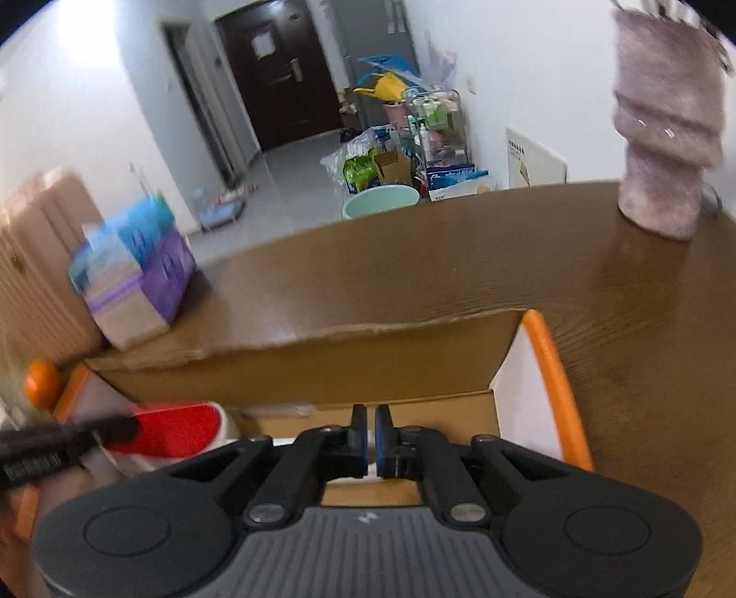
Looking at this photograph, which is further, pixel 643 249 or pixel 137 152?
pixel 137 152

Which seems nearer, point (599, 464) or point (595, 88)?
point (599, 464)

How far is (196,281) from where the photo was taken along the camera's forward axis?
1.324 feet

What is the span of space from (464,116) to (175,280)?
1.690 m

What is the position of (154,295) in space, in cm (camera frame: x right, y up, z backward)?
(-23.9, 4.0, -32.2)

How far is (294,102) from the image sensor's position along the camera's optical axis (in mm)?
3541

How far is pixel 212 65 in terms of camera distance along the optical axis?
8.910ft

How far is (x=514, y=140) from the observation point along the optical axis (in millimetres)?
1016

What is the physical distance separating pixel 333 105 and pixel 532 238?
172.07 inches

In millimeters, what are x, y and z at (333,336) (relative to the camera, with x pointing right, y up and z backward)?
(-19, -2, -176)

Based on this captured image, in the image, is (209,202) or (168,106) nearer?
(168,106)

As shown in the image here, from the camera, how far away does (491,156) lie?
1312mm

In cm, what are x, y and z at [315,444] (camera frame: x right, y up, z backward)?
(-1.5, -3.1, -9.0)

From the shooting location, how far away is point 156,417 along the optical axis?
0.213 m

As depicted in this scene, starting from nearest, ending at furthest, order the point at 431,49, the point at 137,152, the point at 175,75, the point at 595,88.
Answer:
the point at 595,88 < the point at 431,49 < the point at 137,152 < the point at 175,75

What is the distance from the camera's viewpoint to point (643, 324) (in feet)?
0.670

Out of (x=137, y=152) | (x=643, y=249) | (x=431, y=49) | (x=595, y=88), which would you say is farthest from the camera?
(x=137, y=152)

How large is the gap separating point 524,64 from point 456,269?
980 millimetres

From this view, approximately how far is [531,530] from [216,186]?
357.0 centimetres

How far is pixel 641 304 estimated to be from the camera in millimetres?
217

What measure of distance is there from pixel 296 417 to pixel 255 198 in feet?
10.236

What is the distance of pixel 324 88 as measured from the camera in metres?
3.444

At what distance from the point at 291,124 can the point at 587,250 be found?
4509 mm
